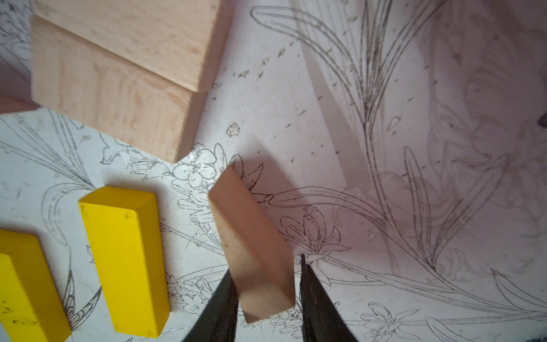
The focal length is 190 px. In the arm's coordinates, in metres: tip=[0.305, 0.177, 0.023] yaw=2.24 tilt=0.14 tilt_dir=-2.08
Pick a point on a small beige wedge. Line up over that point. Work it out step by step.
Small beige wedge: at (254, 251)
Spot straight below the gripper: (270, 277)
Gap right in the image ≈ -0.006 m
Gap up in the image ≈ 0.025 m
Image right, in the arm's axes = (cos(yaw), sin(yaw)) = (cos(2.24), sin(2.24)) = (-0.620, 0.784)
Image up, in the arm's axes = (-sin(yaw), cos(yaw)) = (-0.784, -0.620)
Move = gap right × image right + gap up × image up = -0.006 × (-0.620, 0.784) + 0.025 × (-0.784, -0.620) = (-0.016, -0.020) m
New position = tip + move = (0.305, 0.177) + (-0.016, -0.020) = (0.289, 0.157) m
Distance to move = √((-0.016)² + (-0.020)²) = 0.026 m
Lined up to begin with (within 0.02 m)? 0.026 ≥ 0.02, so no
